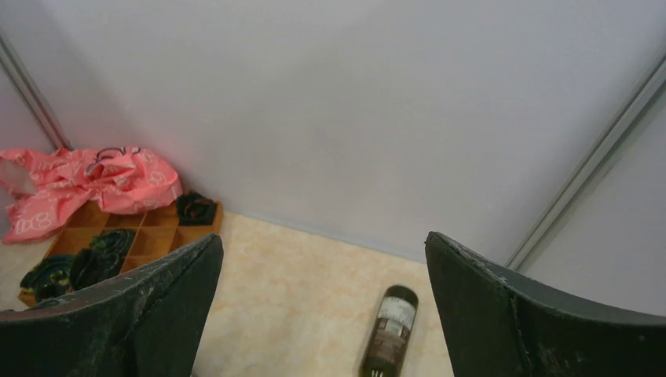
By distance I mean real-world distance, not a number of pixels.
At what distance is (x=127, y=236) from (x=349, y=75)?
59.8 cm

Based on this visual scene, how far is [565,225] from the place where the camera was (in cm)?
61.3

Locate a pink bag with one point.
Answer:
(87, 185)

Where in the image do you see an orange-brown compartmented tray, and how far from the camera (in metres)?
(150, 239), 0.801 metres

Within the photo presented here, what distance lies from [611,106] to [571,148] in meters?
0.084

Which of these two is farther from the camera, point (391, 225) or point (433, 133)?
point (391, 225)

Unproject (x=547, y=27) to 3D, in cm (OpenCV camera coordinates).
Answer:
(29.6, -22.7, 46.5)

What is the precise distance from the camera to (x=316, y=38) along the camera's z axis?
0.565 m

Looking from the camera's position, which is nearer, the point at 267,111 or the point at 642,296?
the point at 642,296

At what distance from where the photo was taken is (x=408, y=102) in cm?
59.3

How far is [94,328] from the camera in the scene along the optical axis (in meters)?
0.067

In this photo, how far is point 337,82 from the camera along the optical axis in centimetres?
60.6

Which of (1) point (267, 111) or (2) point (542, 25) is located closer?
(2) point (542, 25)

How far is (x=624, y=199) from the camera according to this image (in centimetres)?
48.3

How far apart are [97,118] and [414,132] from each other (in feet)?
2.530

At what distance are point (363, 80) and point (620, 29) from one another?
0.359 metres

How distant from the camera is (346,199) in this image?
2.584ft

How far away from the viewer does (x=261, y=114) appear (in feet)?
2.285

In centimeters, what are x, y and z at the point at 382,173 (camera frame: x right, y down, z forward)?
(10.3, -3.7, 71.1)
